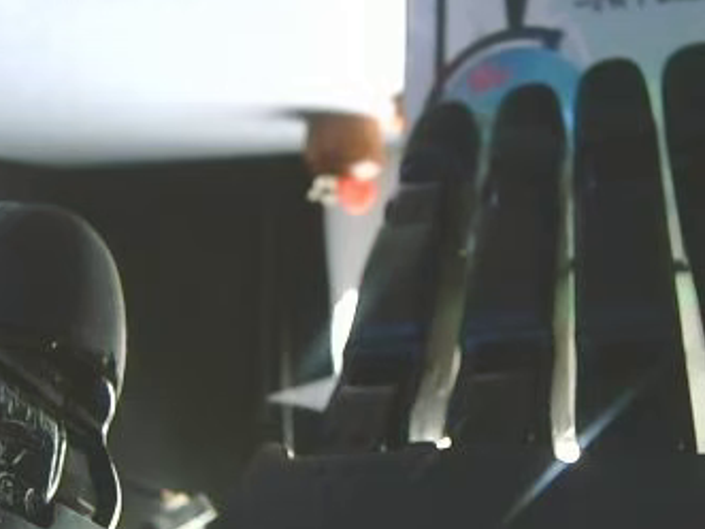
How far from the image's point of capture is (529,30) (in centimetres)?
21.4

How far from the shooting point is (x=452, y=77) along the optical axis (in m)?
0.23

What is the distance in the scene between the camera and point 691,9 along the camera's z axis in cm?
19.2

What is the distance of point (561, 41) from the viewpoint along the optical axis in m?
0.21
